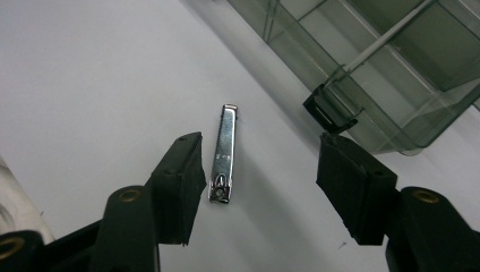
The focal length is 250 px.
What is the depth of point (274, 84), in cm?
15.3
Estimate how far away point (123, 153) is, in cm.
14.3
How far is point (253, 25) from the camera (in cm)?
15.6
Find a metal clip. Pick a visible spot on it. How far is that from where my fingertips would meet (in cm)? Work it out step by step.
Where the fingertips would meet: pixel (259, 150), depth ≈ 11.2 cm
Metal clip: pixel (222, 168), depth ≈ 13.7 cm
Ahead = object depth − fingertip depth = 13.7 − 11.2 = 2.5 cm
Right of the fingertips ≈ -1.8 cm
Down from the fingertips ≈ 1.2 cm
Distance = √(ahead² + right² + down²) = √(2.5² + (-1.8)² + 1.2²) = 3.3 cm
